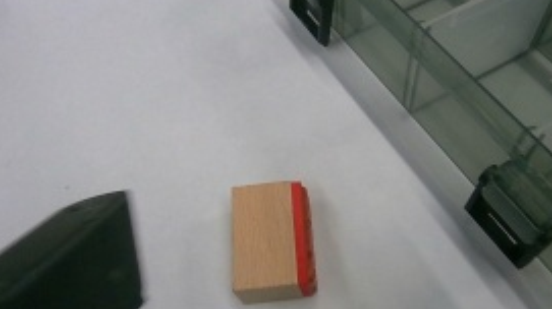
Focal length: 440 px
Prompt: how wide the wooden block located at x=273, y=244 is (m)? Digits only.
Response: 0.024

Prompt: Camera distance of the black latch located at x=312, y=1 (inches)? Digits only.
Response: 6.7

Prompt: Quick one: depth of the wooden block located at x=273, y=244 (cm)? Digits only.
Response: 13.4

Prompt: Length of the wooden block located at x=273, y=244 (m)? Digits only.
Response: 0.037

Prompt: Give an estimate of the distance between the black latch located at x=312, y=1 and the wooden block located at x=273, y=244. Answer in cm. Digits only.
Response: 10.0

